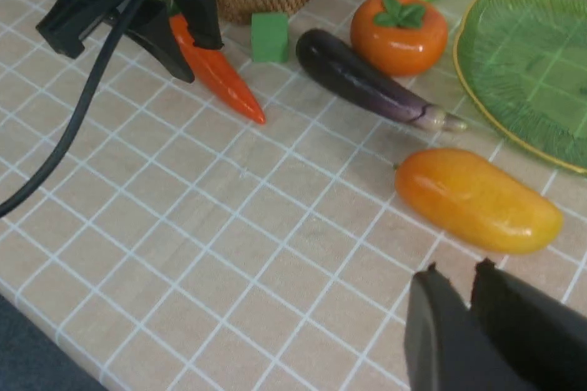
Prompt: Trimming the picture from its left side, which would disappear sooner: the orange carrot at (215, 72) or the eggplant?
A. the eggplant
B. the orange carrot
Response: B.

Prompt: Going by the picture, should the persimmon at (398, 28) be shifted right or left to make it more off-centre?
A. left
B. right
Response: B.

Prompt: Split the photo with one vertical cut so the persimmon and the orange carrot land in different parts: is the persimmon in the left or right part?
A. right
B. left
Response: A.

